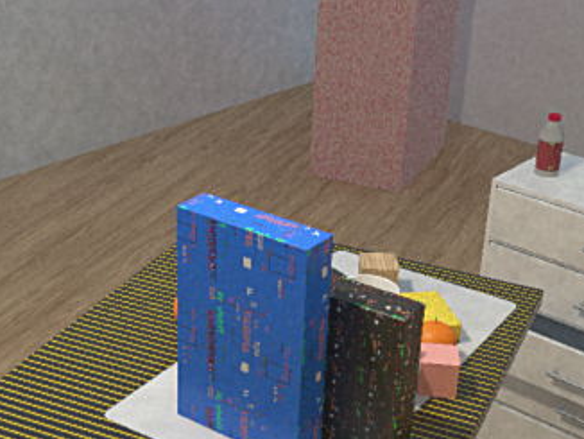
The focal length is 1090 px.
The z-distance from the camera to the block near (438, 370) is 5ft.
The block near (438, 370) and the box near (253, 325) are 1ft apart.
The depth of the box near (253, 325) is 4ft.
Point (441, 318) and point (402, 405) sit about 1ft from each other.
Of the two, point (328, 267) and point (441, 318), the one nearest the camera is point (328, 267).
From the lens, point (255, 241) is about 4ft away.
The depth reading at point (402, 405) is 4ft.
